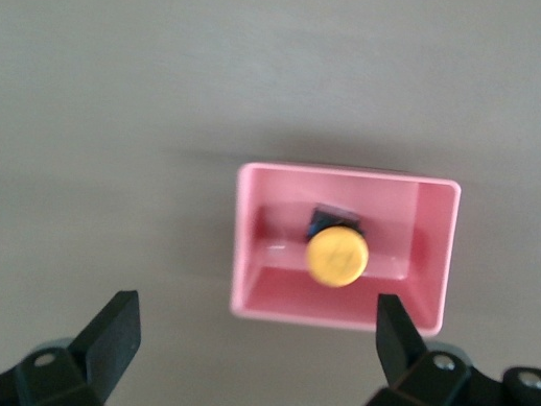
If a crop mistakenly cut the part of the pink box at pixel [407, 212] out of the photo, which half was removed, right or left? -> Right
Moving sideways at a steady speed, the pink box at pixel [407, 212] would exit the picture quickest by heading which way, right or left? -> Right
